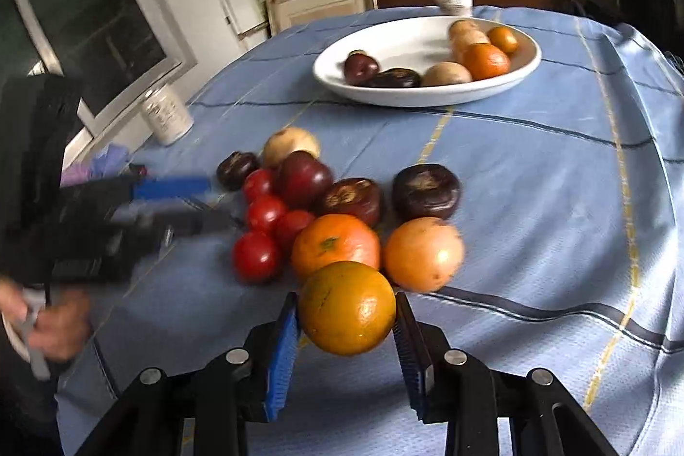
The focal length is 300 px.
<question>Could a parallel gripper set to 2 inches close around the orange at pixel 347,307? True or false?</question>
<answer>True.</answer>
<question>Find the distance between the pale round fruit at pixel 424,250 and the camera. (Unit: inches) Round it. Leave out the unit.</question>
<answer>5</answer>
<question>Between the plate and the orange at pixel 347,307, what's closest to the camera?</question>
<answer>orange</answer>
